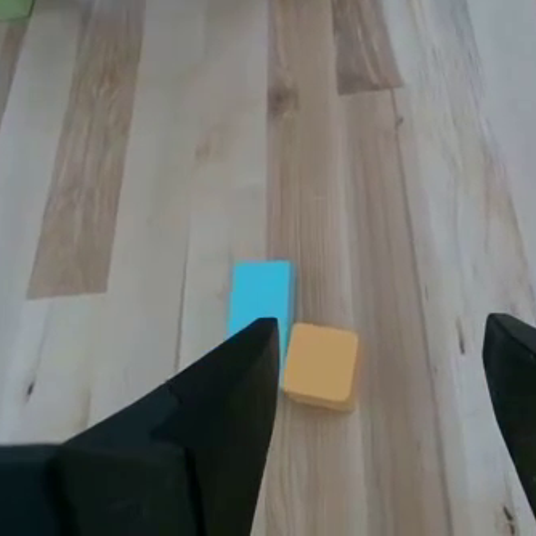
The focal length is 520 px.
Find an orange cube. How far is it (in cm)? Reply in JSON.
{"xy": [321, 365], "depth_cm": 21.6}
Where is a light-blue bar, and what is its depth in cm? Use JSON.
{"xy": [259, 299], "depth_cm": 24.7}
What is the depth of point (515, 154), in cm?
28.1
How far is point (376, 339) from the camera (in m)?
0.25
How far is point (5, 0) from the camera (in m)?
0.36
